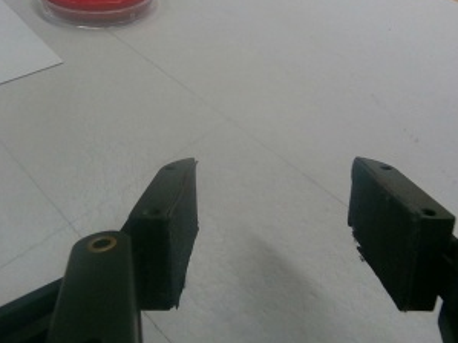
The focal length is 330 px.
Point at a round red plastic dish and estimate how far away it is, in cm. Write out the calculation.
Position in the image: (83, 3)
Edge pixels: (42, 4), (150, 4)
Span in pixels = 150 - 42 = 108 px
Actual span ≈ 6.8 cm
Distance = focal length × actual span / span in pixels = 330 × 6.8 / 108 = 20.8 cm
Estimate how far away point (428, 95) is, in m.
0.221
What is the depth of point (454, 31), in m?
0.285
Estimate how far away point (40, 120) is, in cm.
16.4
